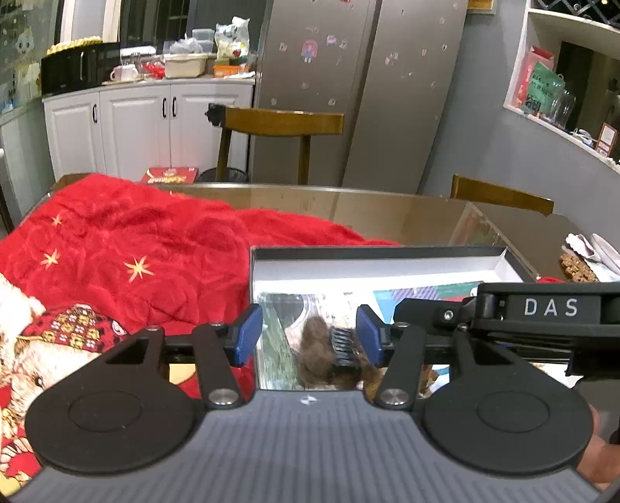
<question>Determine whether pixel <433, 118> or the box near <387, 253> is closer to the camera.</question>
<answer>the box near <387, 253></answer>
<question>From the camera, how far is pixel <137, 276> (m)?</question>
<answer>0.24m</answer>
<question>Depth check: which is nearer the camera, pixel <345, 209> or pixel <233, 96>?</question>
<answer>pixel <345, 209></answer>
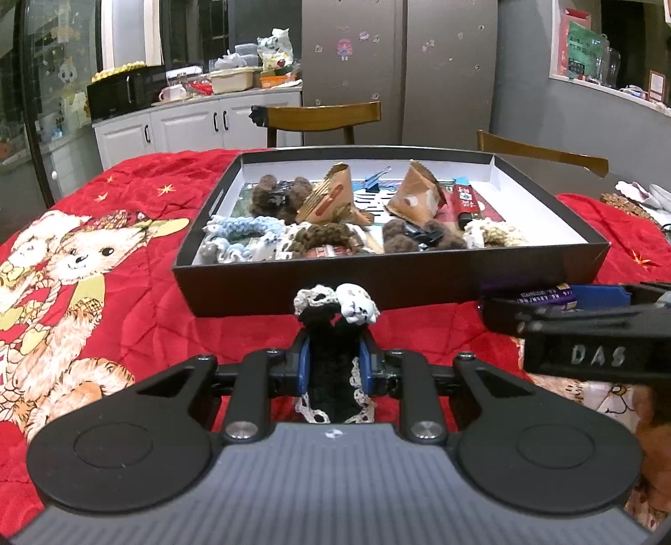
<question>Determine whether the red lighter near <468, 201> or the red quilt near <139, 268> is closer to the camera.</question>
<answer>the red quilt</answer>
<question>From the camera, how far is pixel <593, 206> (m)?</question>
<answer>0.32m</answer>
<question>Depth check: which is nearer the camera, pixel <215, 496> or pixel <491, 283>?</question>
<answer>pixel <215, 496></answer>
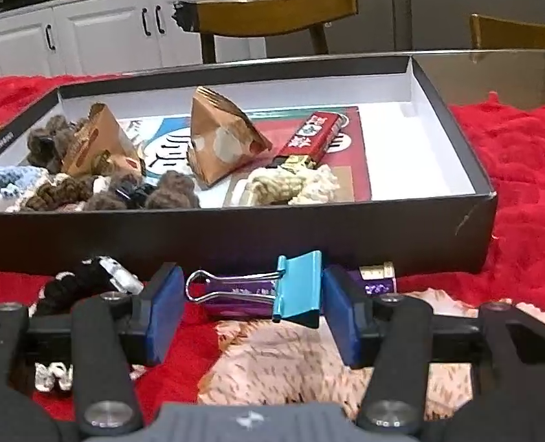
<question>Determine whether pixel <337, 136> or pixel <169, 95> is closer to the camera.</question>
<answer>pixel <337, 136></answer>
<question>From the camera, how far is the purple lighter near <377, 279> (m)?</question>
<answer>0.20m</answer>
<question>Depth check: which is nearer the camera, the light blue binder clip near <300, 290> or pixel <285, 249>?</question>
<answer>the light blue binder clip near <300, 290></answer>
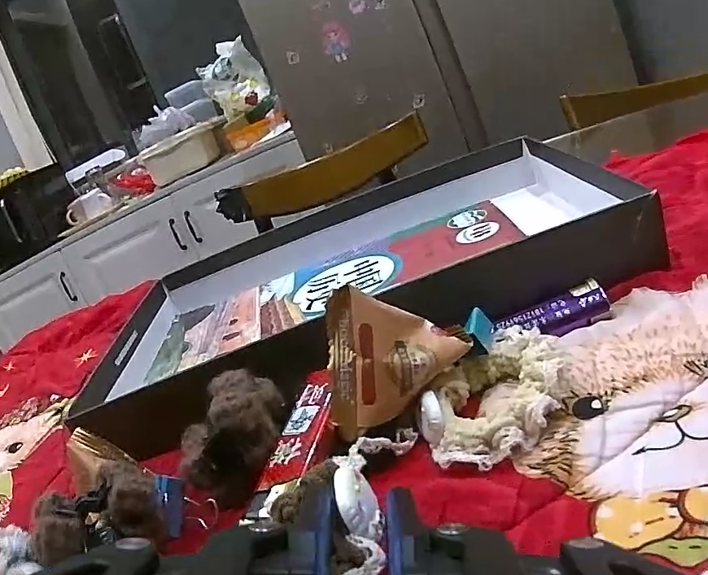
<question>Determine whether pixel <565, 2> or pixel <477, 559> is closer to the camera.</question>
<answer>pixel <477, 559></answer>
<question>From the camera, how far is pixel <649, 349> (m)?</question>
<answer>0.23m</answer>
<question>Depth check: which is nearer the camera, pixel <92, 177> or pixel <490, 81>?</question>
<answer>pixel <490, 81></answer>
